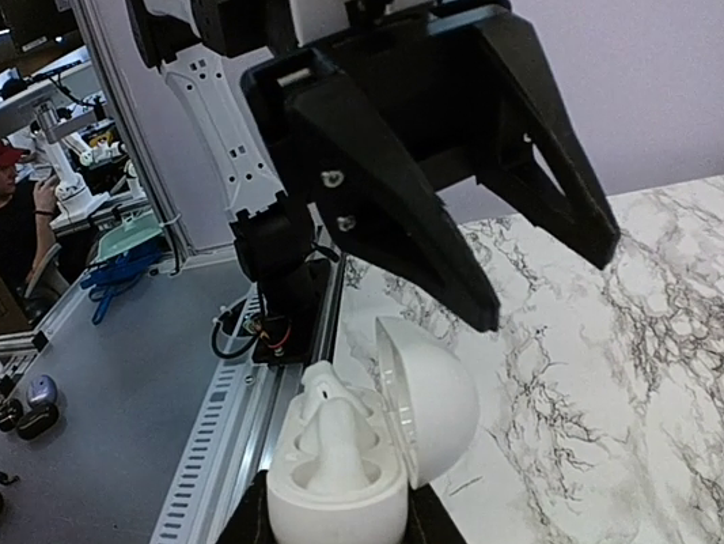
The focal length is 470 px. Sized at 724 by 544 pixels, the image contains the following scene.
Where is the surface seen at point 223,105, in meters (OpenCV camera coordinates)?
(-0.142, -0.171, 0.447)

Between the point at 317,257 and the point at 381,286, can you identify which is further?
the point at 317,257

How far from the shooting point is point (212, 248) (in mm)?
792

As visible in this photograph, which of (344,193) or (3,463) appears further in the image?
(3,463)

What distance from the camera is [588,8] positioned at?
541 millimetres

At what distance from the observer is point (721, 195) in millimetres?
554

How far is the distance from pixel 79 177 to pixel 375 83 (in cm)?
132.1

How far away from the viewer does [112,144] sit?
3.619ft

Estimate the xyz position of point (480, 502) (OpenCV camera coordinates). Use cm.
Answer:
(9.0, 17.2, 31.6)

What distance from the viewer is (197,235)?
0.781m

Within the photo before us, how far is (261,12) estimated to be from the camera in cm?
22.5

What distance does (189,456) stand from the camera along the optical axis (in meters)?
0.416

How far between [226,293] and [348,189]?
550 millimetres

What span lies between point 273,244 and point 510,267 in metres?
0.282

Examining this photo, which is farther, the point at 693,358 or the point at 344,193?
the point at 693,358

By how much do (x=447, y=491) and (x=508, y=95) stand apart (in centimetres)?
30.1

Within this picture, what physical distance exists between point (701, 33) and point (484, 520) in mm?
742

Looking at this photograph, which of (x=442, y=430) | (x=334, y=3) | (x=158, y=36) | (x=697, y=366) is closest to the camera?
(x=442, y=430)

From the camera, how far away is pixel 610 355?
15.63 inches

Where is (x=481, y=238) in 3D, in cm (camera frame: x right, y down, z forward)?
(16.2, -4.4, 62.2)

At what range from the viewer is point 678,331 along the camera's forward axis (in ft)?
1.286

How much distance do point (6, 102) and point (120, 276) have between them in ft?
1.333

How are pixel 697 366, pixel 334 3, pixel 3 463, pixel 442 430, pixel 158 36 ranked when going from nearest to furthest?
pixel 442 430 → pixel 334 3 → pixel 697 366 → pixel 158 36 → pixel 3 463
